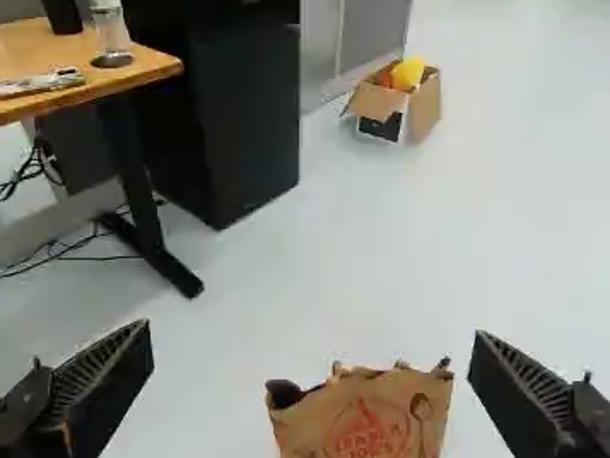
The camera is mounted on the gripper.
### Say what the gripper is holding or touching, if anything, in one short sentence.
The gripper's jaws are open and don't appear to be holding anything.

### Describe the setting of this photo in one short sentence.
It is an indoor room with a smooth, pale floor and some furniture along the left side.

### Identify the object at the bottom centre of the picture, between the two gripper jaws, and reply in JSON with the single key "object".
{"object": "brown paper bag with red printing"}

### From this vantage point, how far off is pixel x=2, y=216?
138 cm.

